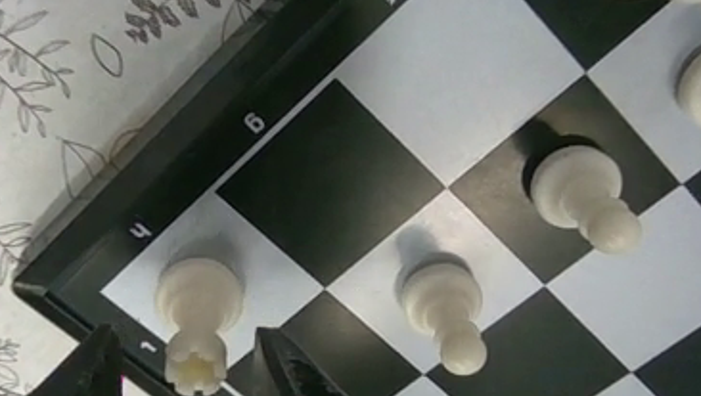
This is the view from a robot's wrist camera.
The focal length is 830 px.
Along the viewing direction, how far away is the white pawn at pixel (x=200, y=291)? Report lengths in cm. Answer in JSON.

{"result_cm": 16.0}

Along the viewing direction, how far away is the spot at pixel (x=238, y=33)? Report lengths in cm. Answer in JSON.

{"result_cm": 16.2}

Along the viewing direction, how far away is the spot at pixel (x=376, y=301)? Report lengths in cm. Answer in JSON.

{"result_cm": 17.4}

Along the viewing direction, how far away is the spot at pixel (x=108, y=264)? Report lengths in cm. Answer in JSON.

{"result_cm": 16.2}

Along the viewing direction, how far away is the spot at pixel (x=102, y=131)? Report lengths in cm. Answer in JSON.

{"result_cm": 16.7}

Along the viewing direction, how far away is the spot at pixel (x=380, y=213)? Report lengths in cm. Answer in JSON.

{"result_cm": 16.6}

